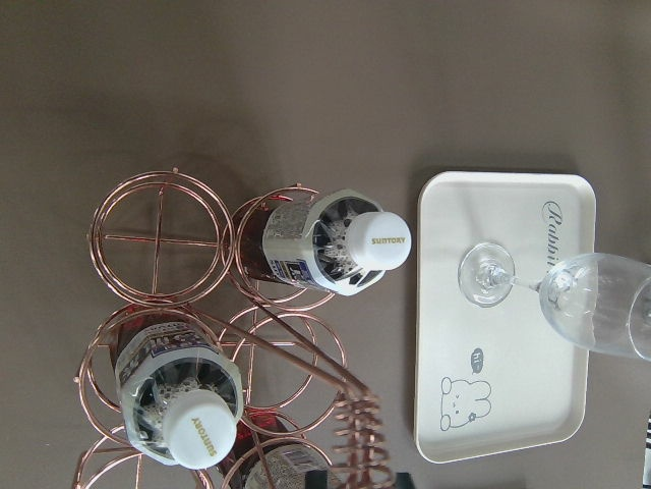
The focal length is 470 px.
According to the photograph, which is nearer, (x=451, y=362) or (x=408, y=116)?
(x=408, y=116)

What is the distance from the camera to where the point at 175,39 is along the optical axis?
1.322ft

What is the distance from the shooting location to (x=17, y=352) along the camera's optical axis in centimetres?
38.7

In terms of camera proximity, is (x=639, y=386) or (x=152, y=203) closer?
(x=152, y=203)

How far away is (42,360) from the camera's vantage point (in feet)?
1.289

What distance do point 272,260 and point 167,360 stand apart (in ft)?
0.282

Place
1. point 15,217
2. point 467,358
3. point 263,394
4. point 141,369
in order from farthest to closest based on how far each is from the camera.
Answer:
point 467,358 → point 263,394 → point 15,217 → point 141,369

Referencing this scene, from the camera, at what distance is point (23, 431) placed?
1.288ft

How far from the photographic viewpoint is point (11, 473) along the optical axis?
0.392 metres

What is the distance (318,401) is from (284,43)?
1.121 feet

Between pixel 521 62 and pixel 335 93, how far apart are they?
21.4 cm

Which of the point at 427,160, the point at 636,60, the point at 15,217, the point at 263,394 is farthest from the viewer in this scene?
the point at 636,60

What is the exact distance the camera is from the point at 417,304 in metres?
0.488

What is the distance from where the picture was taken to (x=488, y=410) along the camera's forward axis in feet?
1.735

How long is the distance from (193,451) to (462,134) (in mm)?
399

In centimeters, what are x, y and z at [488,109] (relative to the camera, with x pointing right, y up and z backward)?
(17.1, 14.5, -49.8)

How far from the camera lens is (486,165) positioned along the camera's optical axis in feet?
1.649

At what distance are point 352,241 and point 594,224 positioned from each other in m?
0.423

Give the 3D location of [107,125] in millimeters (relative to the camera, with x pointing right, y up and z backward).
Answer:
(-182, 101, -393)

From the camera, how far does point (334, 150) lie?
17.80 inches

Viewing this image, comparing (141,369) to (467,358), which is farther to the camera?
(467,358)

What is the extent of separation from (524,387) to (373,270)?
0.389 meters

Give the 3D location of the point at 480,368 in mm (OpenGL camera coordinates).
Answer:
(170, -133, -521)
